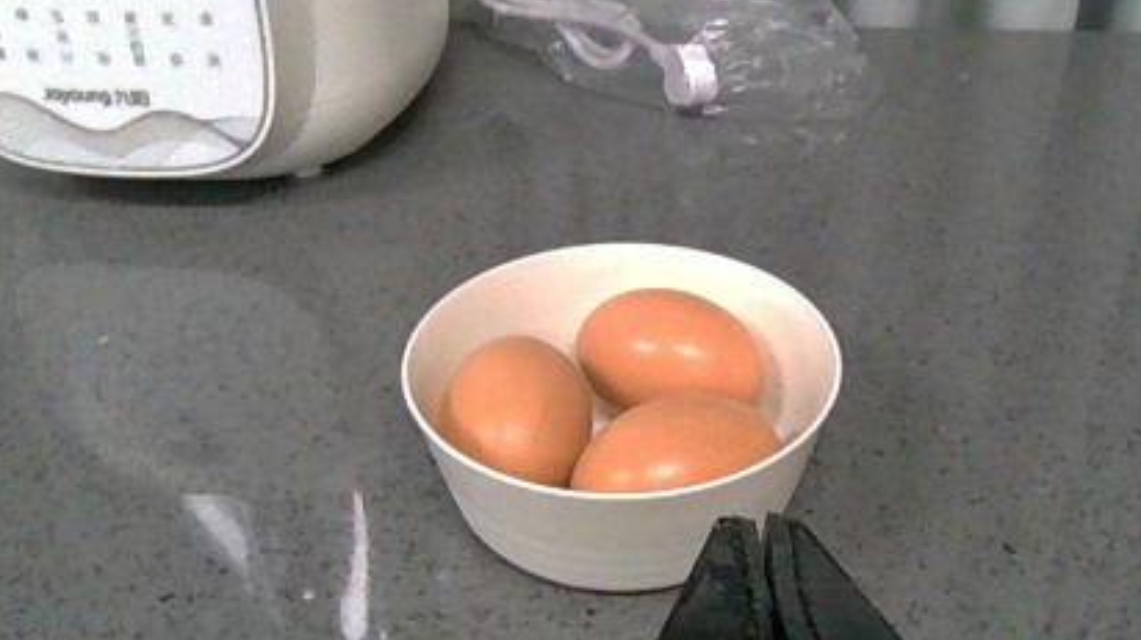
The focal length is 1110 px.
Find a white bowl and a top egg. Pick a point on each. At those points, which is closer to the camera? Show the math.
White bowl: pixel (588, 538), depth ≈ 26.4 cm
Top egg: pixel (654, 342), depth ≈ 32.2 cm
Compare the depths: 26.4 < 32.2
Closer to the camera: white bowl
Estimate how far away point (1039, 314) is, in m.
0.405
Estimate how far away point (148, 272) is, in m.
0.433
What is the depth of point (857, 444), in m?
0.341
